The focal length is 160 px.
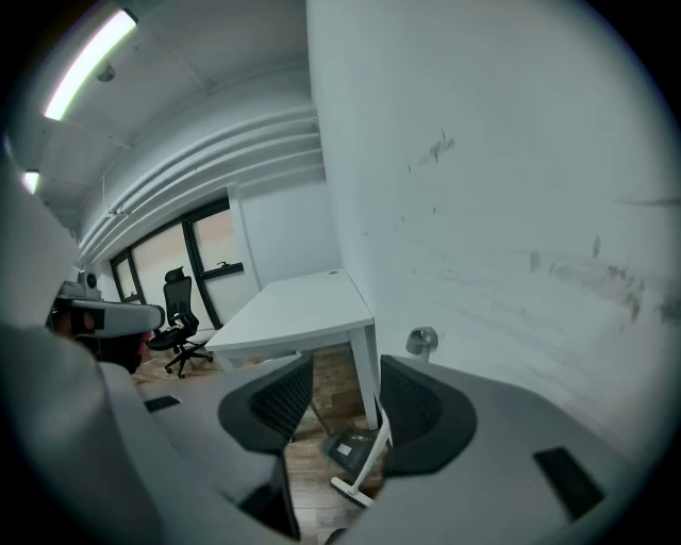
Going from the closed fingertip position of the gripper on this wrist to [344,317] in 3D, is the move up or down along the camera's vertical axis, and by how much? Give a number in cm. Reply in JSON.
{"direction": "down", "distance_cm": 8.2}

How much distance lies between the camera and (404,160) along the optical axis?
0.145 m

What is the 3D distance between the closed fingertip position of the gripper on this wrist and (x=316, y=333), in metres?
0.392

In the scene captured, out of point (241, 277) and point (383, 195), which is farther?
point (241, 277)

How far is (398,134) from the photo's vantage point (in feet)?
0.453

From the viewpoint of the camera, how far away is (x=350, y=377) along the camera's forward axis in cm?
110.8

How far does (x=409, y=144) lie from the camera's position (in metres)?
0.128

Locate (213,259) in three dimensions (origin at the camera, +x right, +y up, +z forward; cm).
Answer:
(-174.0, 22.9, 183.9)

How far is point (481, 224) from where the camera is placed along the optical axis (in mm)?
80

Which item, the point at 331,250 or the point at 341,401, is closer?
the point at 341,401

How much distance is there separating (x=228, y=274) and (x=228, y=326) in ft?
5.453

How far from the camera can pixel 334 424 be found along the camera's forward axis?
762mm

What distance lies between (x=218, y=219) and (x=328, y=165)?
1.665 m

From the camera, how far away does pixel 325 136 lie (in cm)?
82.0

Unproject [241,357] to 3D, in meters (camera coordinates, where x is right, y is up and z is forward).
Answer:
(-0.354, -0.287, 0.478)

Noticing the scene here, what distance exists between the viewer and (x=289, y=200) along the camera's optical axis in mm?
1519

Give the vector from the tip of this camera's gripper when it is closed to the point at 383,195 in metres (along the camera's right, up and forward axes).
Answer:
(0.071, 0.176, 0.119)

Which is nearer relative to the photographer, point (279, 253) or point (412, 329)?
point (412, 329)

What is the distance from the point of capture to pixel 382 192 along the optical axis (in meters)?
0.227

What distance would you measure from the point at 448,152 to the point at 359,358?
22.65 inches

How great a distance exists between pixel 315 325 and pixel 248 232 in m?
1.536

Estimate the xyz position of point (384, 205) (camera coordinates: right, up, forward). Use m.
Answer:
(0.067, 0.109, 0.233)

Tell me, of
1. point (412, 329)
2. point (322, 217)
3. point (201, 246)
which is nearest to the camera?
point (412, 329)

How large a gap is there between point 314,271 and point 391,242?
1527 millimetres

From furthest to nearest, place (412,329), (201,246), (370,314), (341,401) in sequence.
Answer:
(201,246)
(341,401)
(370,314)
(412,329)

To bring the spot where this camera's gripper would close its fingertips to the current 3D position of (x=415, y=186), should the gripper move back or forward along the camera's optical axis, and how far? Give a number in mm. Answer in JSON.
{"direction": "forward", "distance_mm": 35}

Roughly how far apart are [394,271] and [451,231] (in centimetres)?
14.4
